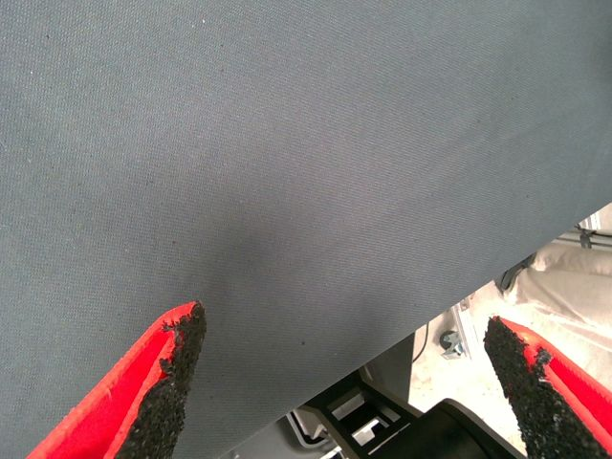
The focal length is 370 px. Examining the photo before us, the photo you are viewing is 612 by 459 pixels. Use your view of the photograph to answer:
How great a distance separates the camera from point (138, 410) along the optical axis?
63mm

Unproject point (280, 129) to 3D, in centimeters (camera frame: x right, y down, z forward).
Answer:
(-1.3, -4.1, 14.8)

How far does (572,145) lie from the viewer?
213 mm

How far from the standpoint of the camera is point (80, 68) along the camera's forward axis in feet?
0.395

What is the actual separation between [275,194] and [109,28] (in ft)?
0.261

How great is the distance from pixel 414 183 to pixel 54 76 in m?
0.145

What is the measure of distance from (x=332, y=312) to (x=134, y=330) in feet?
0.262

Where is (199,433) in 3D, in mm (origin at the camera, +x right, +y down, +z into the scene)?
(-46, 81, 149)

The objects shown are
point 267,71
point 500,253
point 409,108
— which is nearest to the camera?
point 267,71

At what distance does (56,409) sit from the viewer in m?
0.129

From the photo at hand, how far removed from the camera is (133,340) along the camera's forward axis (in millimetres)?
135

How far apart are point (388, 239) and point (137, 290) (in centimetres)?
10.7

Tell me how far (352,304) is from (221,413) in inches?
2.82

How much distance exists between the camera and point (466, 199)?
7.37 inches

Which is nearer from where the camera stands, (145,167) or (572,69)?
(145,167)

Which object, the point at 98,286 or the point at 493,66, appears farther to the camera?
the point at 493,66

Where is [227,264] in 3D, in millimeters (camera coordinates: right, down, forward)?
(-33, 12, 145)

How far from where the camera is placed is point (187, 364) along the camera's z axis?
8.5 cm

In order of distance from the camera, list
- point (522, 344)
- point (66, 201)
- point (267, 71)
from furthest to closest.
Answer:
point (267, 71)
point (66, 201)
point (522, 344)

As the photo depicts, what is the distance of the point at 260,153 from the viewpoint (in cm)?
14.6

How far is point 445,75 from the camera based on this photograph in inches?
6.86

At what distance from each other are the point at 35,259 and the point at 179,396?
0.264ft

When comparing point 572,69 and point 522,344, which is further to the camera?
point 572,69
